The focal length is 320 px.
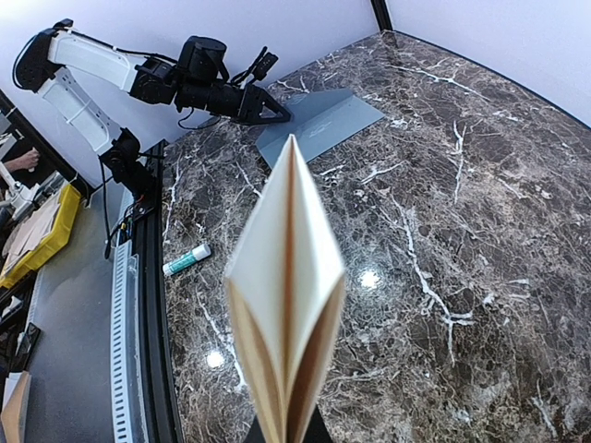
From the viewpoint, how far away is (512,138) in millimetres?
371

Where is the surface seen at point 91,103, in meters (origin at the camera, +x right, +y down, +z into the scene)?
(-0.383, -0.233, 0.512)

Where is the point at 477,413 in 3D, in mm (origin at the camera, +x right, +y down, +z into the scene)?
(173, 173, 215)

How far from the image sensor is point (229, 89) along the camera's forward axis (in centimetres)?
51.2

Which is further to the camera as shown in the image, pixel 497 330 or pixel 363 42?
pixel 363 42

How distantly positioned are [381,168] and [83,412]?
604mm

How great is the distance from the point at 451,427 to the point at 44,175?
164.8cm

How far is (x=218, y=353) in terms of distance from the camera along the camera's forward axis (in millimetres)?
363

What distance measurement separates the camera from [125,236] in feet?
1.989

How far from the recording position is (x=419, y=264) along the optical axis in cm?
33.1

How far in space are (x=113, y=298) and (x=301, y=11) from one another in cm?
79.4

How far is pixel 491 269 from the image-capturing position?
289mm

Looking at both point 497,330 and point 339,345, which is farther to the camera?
point 339,345

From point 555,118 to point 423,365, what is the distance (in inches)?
16.84

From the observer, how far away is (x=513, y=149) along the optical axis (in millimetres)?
361

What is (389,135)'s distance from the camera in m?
0.476

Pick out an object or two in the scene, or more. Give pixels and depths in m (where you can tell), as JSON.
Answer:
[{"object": "letter", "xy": [286, 277]}, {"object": "glue stick", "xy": [186, 259], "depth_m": 0.464}, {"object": "yellow bin", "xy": [42, 235], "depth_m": 0.674}]

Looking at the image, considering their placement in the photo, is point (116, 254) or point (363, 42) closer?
point (116, 254)
